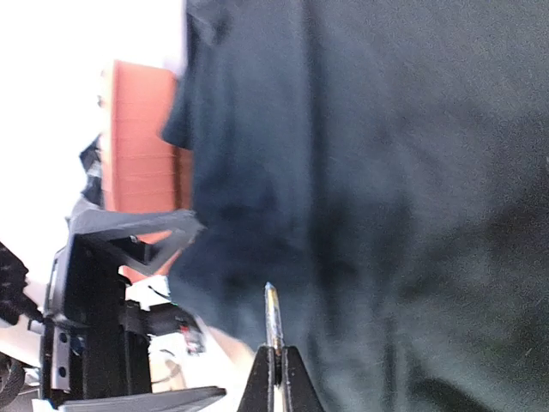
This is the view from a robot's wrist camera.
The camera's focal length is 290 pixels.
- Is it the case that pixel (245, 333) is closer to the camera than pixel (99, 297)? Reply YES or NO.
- NO
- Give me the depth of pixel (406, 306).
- 4.4 in
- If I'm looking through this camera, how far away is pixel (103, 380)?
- 5.1 in
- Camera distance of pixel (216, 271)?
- 8.6 in
